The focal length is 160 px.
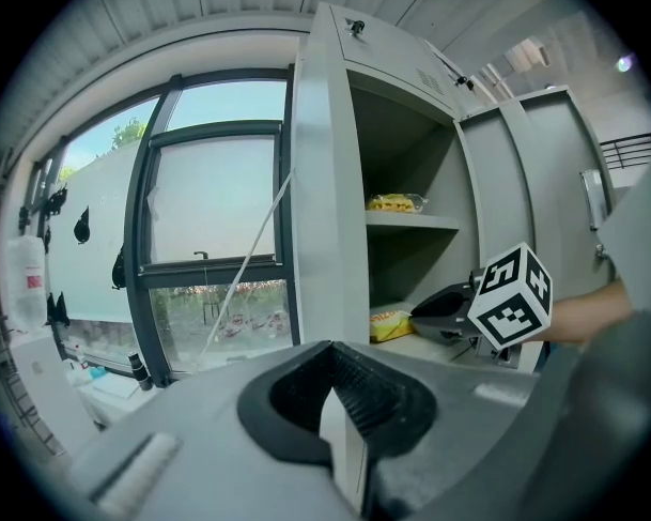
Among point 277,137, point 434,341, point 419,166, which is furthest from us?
point 277,137

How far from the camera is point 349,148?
0.142 meters

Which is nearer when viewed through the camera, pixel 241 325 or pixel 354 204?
pixel 354 204

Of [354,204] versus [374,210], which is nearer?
[354,204]

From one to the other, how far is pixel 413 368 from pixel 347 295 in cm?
8.6

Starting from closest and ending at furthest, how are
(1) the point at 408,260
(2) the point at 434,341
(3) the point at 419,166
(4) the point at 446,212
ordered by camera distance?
1. (2) the point at 434,341
2. (4) the point at 446,212
3. (3) the point at 419,166
4. (1) the point at 408,260

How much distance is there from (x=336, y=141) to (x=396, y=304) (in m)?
0.435

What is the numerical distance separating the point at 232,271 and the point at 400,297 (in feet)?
2.388

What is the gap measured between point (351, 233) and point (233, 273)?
29.36 inches

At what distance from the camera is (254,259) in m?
0.768

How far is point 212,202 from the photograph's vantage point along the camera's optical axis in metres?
0.727

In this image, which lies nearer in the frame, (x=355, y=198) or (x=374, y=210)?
(x=355, y=198)

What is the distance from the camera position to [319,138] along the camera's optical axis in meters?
0.182

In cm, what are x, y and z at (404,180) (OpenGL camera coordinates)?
(22.6, 23.1, -40.5)

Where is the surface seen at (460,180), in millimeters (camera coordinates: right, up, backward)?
(270, 162, -246)

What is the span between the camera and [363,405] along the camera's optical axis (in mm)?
71

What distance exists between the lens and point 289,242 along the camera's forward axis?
765 millimetres

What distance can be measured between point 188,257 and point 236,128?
0.764 meters

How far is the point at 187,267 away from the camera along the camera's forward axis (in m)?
0.663

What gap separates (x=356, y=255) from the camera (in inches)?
5.71

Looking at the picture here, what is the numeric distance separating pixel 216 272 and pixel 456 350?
0.901 meters

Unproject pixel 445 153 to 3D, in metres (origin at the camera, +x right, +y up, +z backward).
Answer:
(0.260, 0.235, -0.264)

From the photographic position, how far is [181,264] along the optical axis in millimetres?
655
